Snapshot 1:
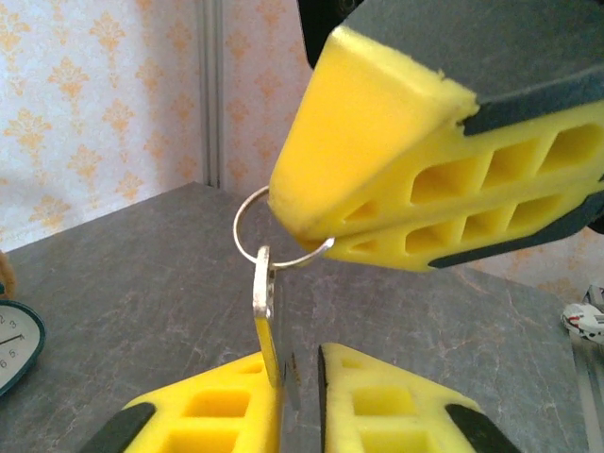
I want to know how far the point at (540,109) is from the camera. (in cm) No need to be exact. 5 cm.
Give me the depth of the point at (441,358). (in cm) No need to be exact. 40 cm.
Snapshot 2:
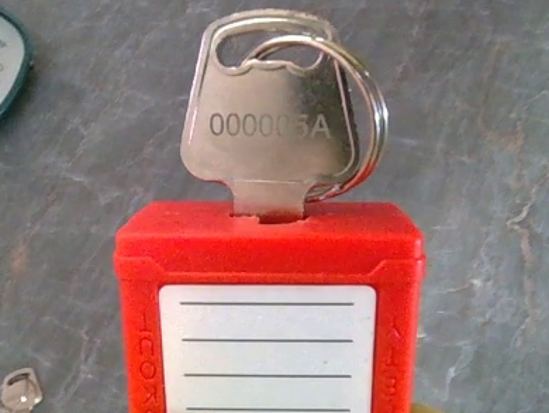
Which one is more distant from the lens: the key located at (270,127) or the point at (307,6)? The point at (307,6).
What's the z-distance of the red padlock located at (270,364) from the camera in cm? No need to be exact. 7 cm.
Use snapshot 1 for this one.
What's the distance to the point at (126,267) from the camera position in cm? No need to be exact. 51 cm.
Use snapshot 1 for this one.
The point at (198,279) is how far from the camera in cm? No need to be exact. 50 cm.
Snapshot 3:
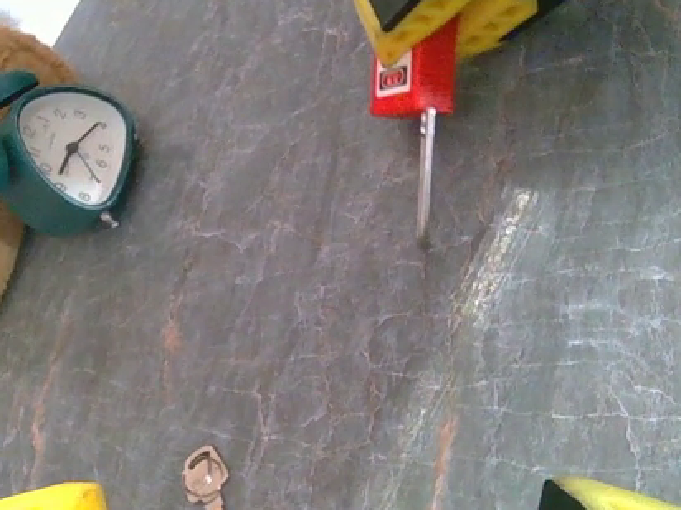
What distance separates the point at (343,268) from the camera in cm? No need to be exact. 30 cm.
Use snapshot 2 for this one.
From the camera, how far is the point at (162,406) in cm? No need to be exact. 7 cm.
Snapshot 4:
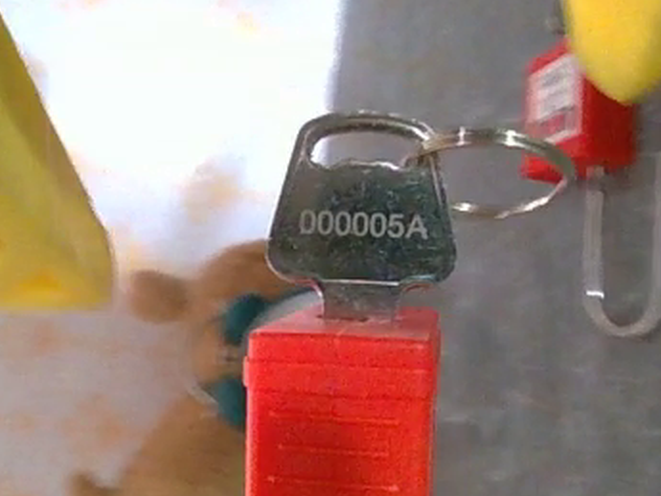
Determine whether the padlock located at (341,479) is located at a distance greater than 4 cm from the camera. Yes.
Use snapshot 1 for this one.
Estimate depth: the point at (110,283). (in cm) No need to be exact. 47 cm.
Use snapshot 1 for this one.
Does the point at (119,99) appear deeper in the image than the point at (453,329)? Yes.
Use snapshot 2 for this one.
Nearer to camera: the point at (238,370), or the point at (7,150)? The point at (238,370).
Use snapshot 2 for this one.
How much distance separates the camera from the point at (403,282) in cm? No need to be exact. 7 cm.
